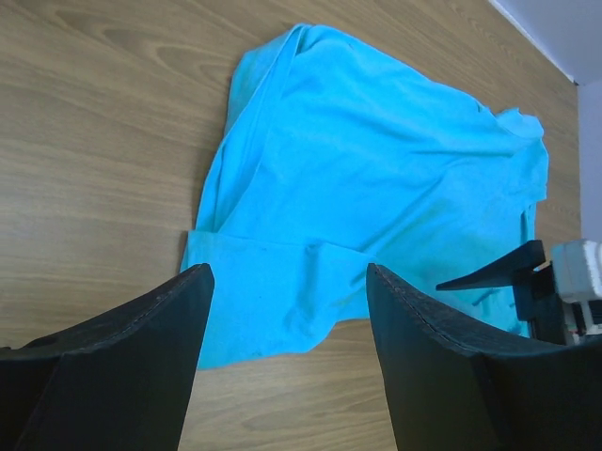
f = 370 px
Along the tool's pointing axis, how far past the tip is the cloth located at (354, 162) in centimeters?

Estimated 21.3 cm.

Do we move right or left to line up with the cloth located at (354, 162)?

Easy: right.

